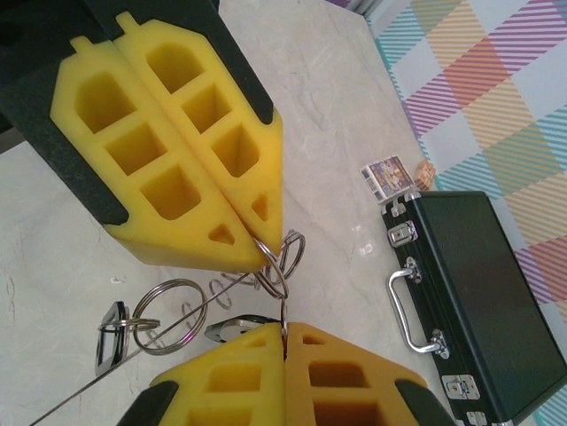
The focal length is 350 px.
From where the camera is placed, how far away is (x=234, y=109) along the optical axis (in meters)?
0.086

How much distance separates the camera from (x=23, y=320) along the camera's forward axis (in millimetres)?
253

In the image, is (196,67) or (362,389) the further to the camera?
(196,67)

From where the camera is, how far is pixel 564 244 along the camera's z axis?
50.7 cm

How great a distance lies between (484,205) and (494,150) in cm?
10.6

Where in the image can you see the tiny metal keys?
(100, 343)

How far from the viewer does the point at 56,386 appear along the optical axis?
0.248 metres

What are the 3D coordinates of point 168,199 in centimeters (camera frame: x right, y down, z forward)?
(-2.8, -0.4, 8.8)

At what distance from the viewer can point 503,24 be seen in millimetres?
568

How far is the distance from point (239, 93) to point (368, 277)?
0.400m

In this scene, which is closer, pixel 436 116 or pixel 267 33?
pixel 267 33

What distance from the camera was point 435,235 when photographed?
0.448m

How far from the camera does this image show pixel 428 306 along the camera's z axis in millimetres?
444

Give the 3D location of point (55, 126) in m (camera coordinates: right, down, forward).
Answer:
(-0.047, -0.018, 0.072)

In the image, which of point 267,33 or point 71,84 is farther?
point 267,33

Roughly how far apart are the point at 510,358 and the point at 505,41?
1.605 ft

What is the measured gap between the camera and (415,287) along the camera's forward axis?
1.511 ft

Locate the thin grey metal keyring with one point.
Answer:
(205, 306)

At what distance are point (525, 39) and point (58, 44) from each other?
0.681m
